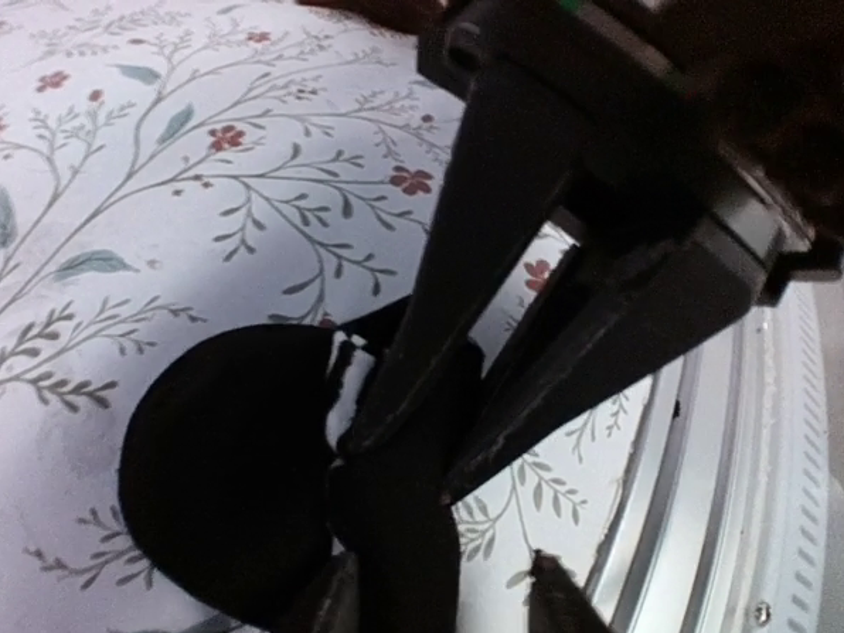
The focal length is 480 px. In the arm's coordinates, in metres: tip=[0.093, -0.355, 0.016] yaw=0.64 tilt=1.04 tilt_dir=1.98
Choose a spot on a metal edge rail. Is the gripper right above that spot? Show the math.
Metal edge rail: at (728, 468)
Going straight down, the gripper lands at: (438, 578)
Gap right in the picture ≈ 0.130 m
Gap up in the picture ≈ 0.035 m
Picture right, in the arm's axes = (cos(yaw), sin(yaw)) = (cos(0.64), sin(0.64)) = (0.802, 0.597)
Picture up, in the arm's axes = (-sin(yaw), cos(yaw)) = (-0.597, 0.802)
Move = gap right * picture right + gap up * picture up = 0.130 * (0.802, 0.597) + 0.035 * (-0.597, 0.802) = (0.083, 0.106) m
Target = tip + move = (0.093, -0.355) + (0.083, 0.106) = (0.176, -0.249) m
Distance to move = sqrt(0.083^2 + 0.106^2) = 0.135 m
Lined up (within 0.02 m)? 0.135 >= 0.02, so no
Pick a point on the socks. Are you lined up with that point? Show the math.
Socks: at (225, 468)
Going straight down, the gripper lands at: (438, 578)
Gap right in the picture ≈ -0.048 m
Gap up in the picture ≈ 0.021 m
Picture right, in the arm's axes = (cos(yaw), sin(yaw)) = (cos(0.64), sin(0.64)) = (0.802, 0.597)
Picture up, in the arm's axes = (-sin(yaw), cos(yaw)) = (-0.597, 0.802)
Move = gap right * picture right + gap up * picture up = -0.048 * (0.802, 0.597) + 0.021 * (-0.597, 0.802) = (-0.051, -0.012) m
Target = tip + move = (0.093, -0.355) + (-0.051, -0.012) = (0.042, -0.367) m
Distance to move = sqrt((-0.051)^2 + (-0.012)^2) = 0.052 m
Lined up (within 0.02 m)? 0.052 >= 0.02, so no
